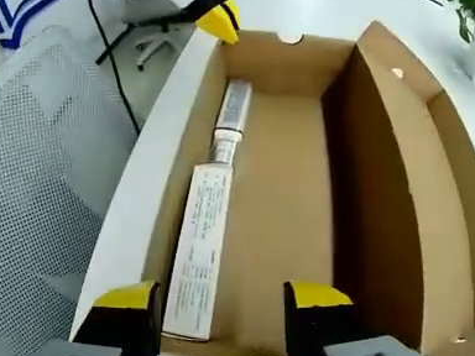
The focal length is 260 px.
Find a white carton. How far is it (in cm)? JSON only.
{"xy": [197, 263], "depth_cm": 14.7}
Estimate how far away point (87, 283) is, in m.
0.202
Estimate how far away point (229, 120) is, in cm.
25.5
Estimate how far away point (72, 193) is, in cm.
23.5
